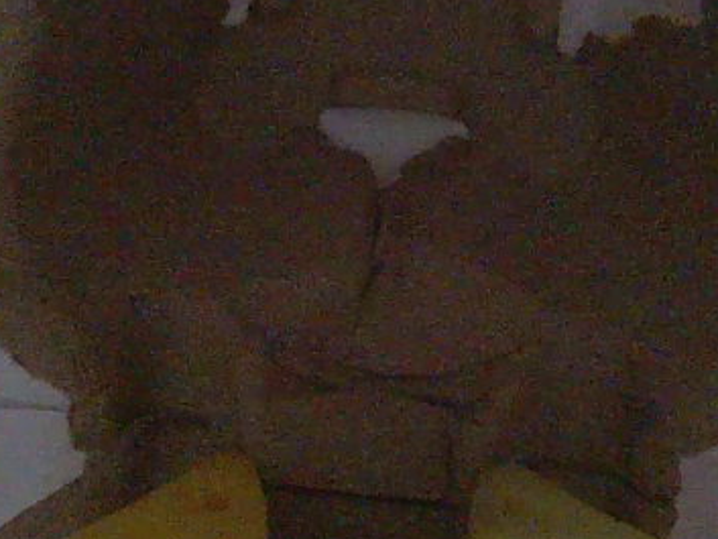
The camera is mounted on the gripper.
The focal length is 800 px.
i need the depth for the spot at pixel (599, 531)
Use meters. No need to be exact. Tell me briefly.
The z-distance from the camera to the spot at pixel (599, 531) is 0.08 m.
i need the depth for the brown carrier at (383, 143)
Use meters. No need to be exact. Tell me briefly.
The z-distance from the camera to the brown carrier at (383, 143) is 0.11 m.
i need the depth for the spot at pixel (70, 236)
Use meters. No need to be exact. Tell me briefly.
The z-distance from the camera to the spot at pixel (70, 236) is 0.09 m.
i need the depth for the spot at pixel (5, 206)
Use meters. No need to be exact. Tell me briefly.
The z-distance from the camera to the spot at pixel (5, 206) is 0.08 m.
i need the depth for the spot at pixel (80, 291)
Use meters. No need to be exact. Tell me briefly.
The z-distance from the camera to the spot at pixel (80, 291) is 0.09 m.
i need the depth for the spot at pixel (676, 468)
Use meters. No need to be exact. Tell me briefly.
The z-distance from the camera to the spot at pixel (676, 468) is 0.09 m.
